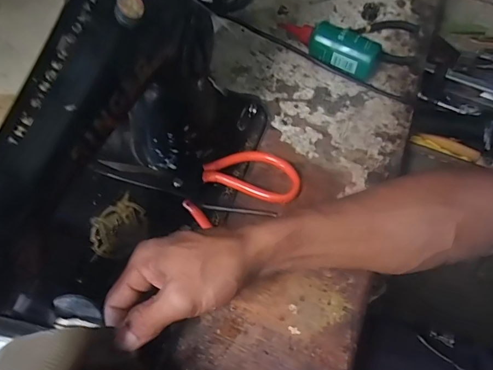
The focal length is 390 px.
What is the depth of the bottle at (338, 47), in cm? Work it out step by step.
Endpoints: (283, 24), (377, 68)
True size ~ 11.8 cm
Apparent size = sqrt((377 - 283)**2 + (68 - 24)**2) = 104 px
Distance = focal length * true size / apparent size = 390 * 11.8 / 104 = 44.2 cm
